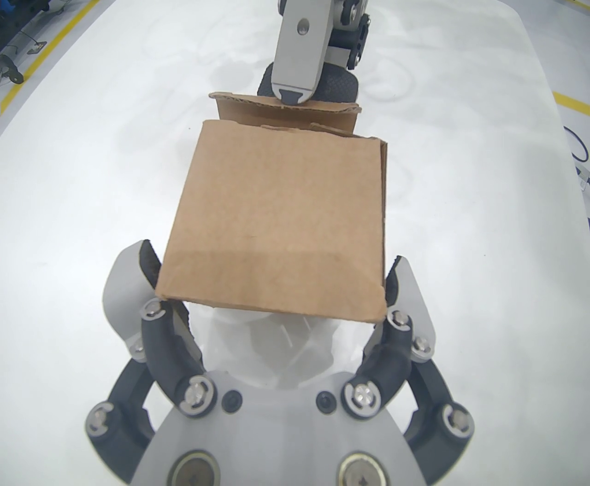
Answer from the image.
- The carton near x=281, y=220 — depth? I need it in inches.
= 3
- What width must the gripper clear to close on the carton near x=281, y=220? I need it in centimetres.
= 8
